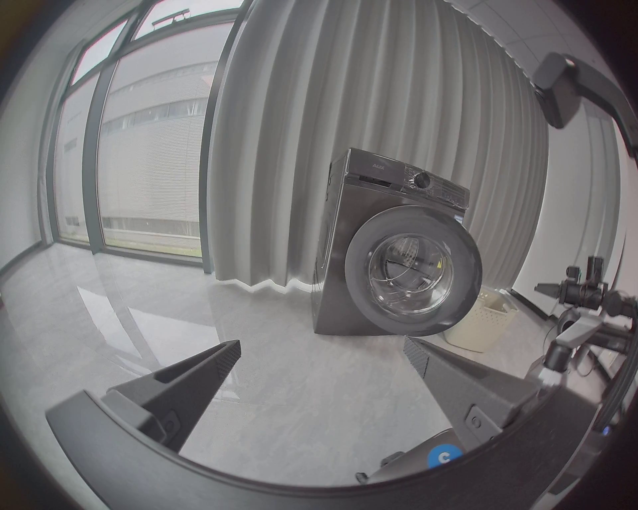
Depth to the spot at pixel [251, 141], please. 78.0 cm.
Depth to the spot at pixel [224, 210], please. 92.5 cm.
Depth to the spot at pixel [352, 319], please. 79.3 cm.
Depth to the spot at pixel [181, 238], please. 122.0 cm.
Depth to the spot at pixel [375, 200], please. 58.3 cm.
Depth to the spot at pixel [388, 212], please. 56.7 cm.
